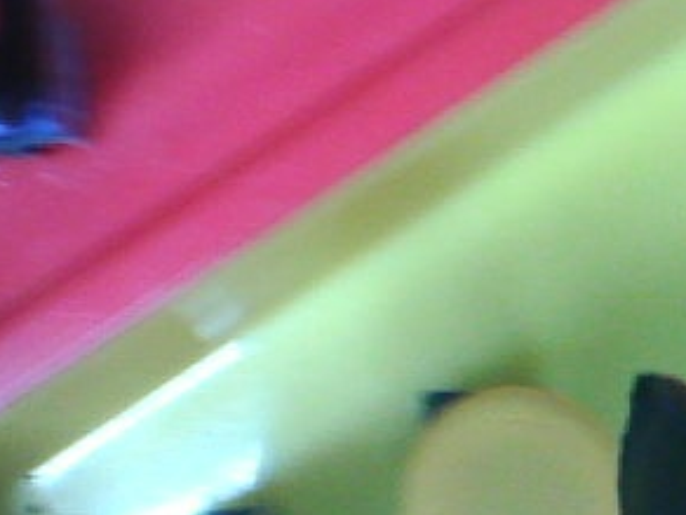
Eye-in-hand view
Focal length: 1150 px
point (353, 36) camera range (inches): 11.0
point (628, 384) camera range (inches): 10.5
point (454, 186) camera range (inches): 10.6
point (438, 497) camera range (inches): 7.6
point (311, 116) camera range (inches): 10.8
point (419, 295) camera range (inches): 10.7
